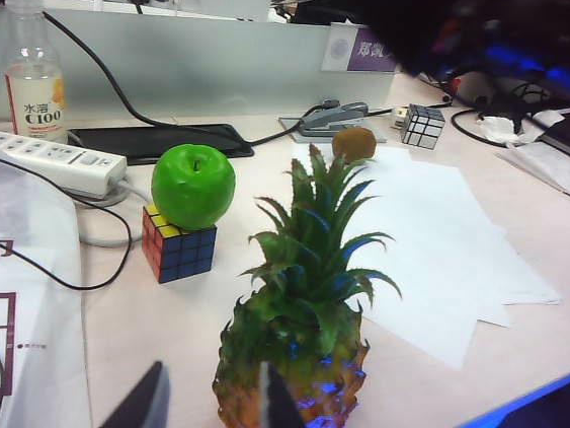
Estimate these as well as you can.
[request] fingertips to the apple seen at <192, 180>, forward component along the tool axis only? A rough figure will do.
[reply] Something like 29 cm.
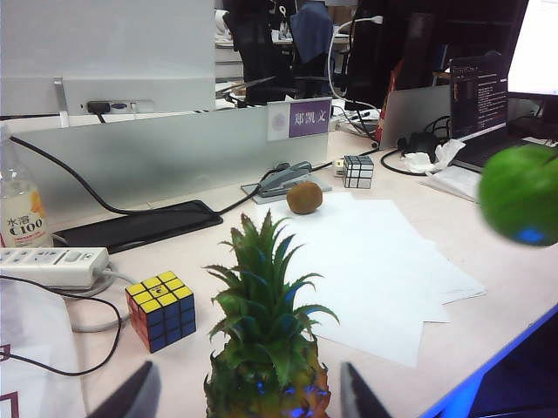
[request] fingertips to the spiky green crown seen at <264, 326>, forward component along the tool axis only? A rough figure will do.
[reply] Something like 14 cm.
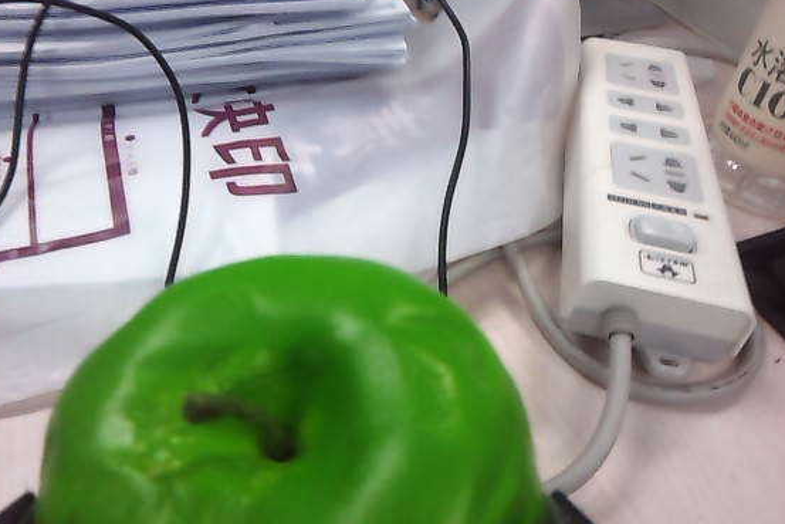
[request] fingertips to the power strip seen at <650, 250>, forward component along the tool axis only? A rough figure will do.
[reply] Something like 13 cm.
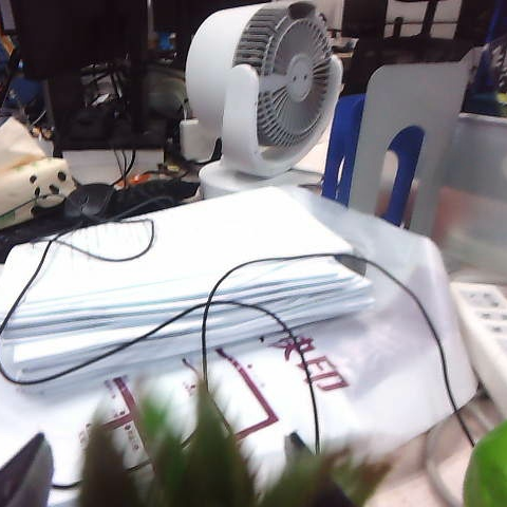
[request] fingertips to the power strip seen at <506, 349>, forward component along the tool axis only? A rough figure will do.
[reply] Something like 23 cm.
